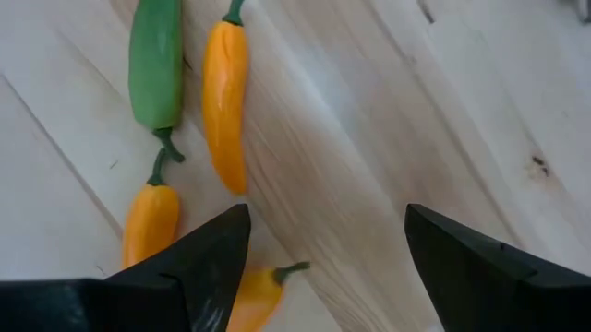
How far do I shift left or right to line up with the green chilli at pixel <154, 77> (cm)? A rough figure will do. Say it as you would aloud.

Left: six centimetres.

To aim straight at the green chilli at pixel <154, 77>, how far up or down in the gripper's own frame should the gripper travel (cm)? A rough figure will do. Say it as you would aloud.

Up: five centimetres.

